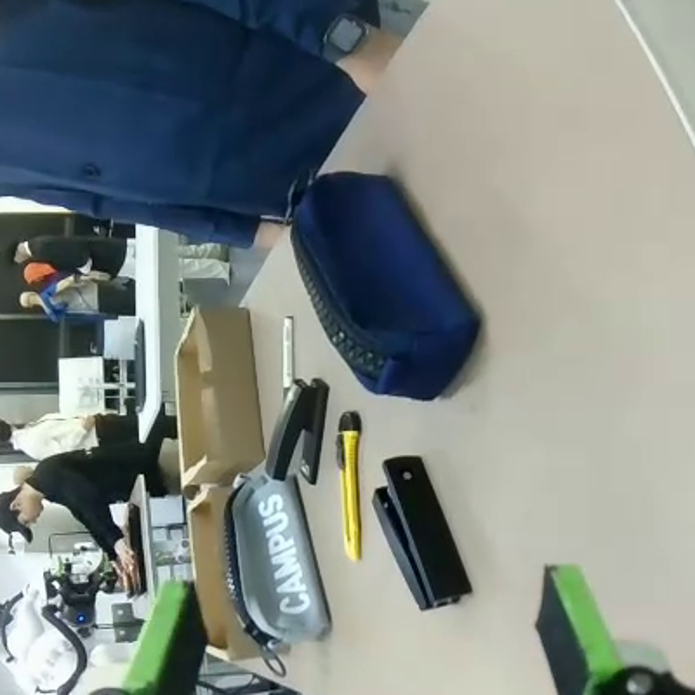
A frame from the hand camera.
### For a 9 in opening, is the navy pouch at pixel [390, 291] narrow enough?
yes

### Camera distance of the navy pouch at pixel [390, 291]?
The camera is separated from the navy pouch at pixel [390, 291] by 17.3 in.

